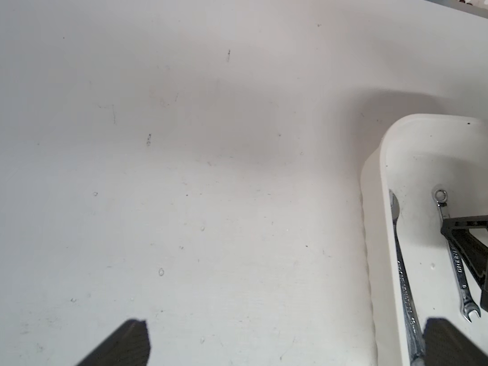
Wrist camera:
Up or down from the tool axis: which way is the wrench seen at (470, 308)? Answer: The gripper should go down.
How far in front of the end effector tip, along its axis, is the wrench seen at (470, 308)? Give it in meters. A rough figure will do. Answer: That'd be 0.14 meters.
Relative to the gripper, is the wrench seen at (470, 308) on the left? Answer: No.
